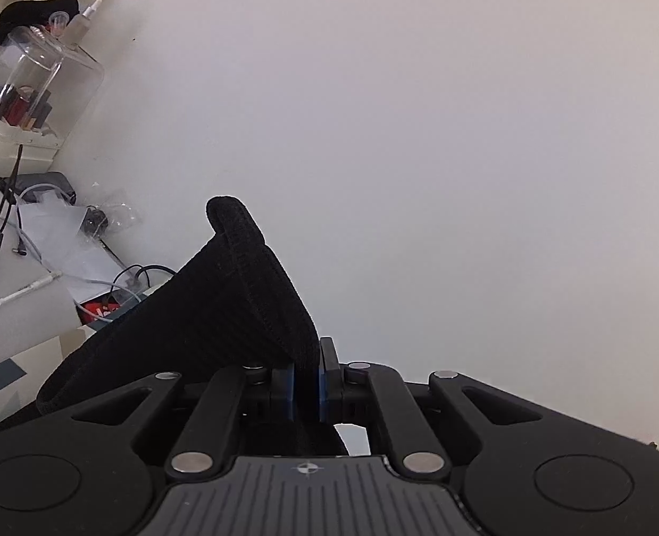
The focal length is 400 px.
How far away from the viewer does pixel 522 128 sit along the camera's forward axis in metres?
0.53

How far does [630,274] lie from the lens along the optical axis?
57.1 centimetres

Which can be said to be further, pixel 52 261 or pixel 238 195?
pixel 238 195

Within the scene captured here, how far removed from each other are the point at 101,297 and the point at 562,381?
81.0 cm

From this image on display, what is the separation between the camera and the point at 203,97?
1.890 feet

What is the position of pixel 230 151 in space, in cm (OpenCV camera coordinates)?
(-15.6, -18.4, 59.2)

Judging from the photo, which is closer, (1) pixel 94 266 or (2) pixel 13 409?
(2) pixel 13 409

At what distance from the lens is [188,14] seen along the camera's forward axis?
0.54 meters

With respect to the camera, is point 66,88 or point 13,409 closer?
point 13,409

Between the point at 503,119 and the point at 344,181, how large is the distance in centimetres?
26.9

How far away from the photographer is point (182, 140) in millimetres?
596

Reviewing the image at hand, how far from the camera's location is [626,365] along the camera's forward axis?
610mm

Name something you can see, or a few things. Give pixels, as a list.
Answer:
- black knit garment (229, 310)

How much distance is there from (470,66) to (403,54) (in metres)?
0.10

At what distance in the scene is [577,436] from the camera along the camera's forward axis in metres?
0.06

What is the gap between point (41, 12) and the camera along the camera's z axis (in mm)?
424

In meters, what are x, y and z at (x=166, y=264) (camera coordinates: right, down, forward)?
(-0.282, -0.005, 0.645)

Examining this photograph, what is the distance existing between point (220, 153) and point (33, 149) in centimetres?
35.4
